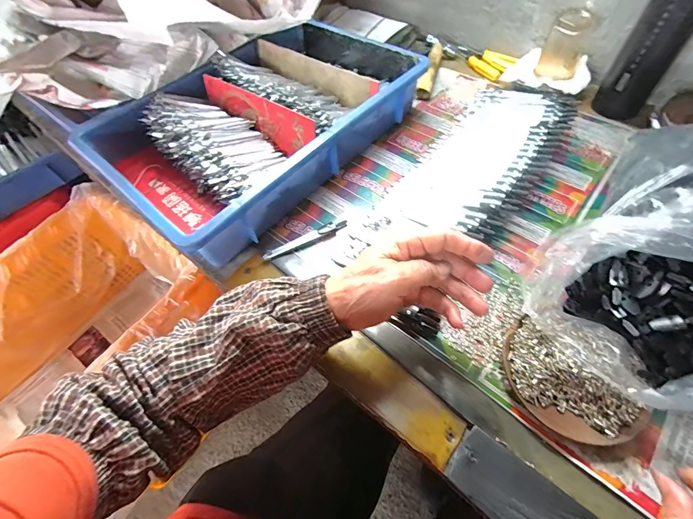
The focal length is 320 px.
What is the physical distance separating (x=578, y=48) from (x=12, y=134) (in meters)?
1.07

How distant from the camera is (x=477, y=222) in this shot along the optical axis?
35.0cm

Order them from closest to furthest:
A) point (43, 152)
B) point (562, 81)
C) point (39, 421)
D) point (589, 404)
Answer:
point (39, 421) < point (589, 404) < point (562, 81) < point (43, 152)

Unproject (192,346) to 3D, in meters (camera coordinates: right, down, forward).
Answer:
(-0.125, 0.070, 0.262)

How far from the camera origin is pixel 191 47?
46.7cm

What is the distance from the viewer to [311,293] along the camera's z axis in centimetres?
25.6

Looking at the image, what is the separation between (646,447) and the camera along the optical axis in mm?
266

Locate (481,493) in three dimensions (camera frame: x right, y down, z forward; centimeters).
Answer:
(10.6, 18.3, 25.2)

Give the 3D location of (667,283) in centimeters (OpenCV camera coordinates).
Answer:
(29.4, 2.2, 29.6)

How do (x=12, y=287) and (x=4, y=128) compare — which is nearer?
(x=12, y=287)

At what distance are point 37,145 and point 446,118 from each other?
0.82 meters

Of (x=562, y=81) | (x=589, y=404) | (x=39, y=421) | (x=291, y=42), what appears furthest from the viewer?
(x=291, y=42)

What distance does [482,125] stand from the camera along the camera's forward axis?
47.6 cm

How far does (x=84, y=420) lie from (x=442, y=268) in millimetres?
292

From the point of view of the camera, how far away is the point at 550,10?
1.640ft

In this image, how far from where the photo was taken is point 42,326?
2.170 ft

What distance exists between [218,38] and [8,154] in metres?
0.57

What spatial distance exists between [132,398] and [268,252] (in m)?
0.19

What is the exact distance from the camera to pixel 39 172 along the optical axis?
26.64 inches

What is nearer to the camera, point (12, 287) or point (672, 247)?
point (672, 247)

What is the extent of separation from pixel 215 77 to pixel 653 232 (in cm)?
55.7

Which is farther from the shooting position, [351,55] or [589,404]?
[351,55]

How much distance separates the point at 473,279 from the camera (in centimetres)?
26.8
